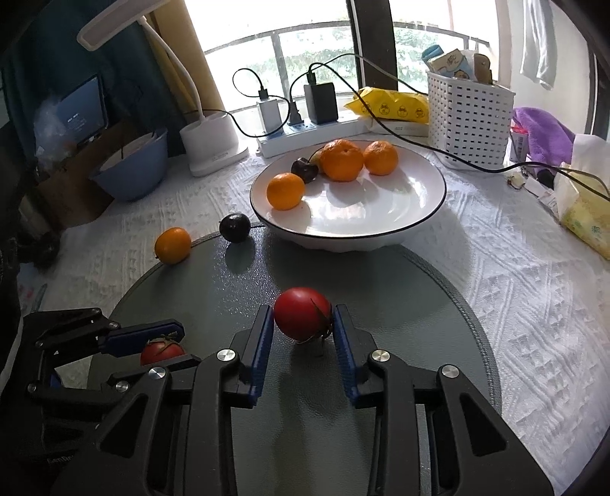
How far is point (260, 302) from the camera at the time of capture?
15.8cm

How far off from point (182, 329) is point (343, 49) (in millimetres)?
1921

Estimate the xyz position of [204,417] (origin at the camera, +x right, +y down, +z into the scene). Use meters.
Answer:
(-0.027, 0.046, 0.048)

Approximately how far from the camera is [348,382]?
0.075 meters

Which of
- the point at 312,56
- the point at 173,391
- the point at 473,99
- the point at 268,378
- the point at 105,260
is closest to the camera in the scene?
the point at 173,391

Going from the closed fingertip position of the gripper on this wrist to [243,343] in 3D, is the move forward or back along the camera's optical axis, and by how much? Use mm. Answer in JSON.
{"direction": "back", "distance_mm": 42}

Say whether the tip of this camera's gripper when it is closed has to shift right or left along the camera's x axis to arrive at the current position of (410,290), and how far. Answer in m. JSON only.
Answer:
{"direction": "right", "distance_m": 0.070}

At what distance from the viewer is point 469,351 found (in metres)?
0.104

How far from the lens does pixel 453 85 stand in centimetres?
16.2

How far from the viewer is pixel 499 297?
121 mm

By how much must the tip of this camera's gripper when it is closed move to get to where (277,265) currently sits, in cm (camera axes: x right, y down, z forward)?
(-2.0, -2.4, 5.0)

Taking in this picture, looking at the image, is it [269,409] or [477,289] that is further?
[477,289]

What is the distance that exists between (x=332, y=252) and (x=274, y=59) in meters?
1.826

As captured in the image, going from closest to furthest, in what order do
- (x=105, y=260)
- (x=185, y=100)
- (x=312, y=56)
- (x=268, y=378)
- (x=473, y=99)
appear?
(x=268, y=378) < (x=473, y=99) < (x=105, y=260) < (x=185, y=100) < (x=312, y=56)

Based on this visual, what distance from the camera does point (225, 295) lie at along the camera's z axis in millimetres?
167

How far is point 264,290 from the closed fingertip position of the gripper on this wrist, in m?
0.045

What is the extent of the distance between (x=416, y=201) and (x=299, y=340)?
6.12 inches

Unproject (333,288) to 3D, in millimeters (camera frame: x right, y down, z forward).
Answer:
(21, 26, 156)

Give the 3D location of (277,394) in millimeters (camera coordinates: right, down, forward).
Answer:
(-14, 81, 113)

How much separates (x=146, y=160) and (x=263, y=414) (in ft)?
1.200

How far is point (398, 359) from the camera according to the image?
7.4cm

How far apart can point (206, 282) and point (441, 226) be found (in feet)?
0.669

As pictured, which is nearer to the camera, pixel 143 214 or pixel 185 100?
pixel 143 214

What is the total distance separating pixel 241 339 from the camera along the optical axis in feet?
0.295

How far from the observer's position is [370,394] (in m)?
0.065

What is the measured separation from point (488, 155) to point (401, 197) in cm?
15.3

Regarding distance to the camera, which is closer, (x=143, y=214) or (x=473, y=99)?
(x=473, y=99)
